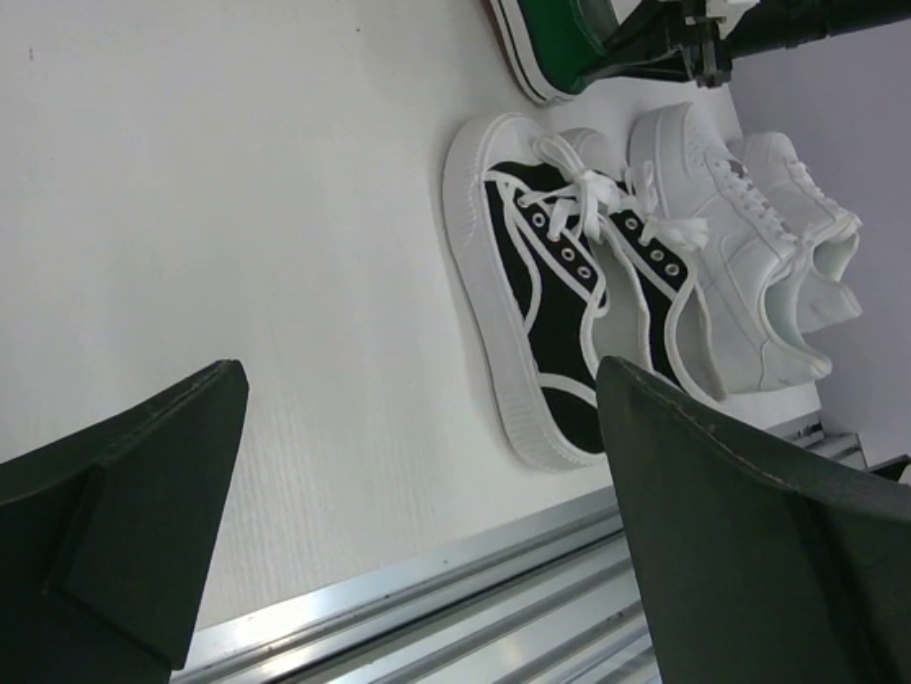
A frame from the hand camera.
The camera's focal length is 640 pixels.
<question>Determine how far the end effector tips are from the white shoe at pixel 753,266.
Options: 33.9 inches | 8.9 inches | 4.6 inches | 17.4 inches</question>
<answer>17.4 inches</answer>
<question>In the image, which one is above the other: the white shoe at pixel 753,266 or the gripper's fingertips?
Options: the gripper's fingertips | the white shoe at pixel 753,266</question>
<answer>the white shoe at pixel 753,266</answer>
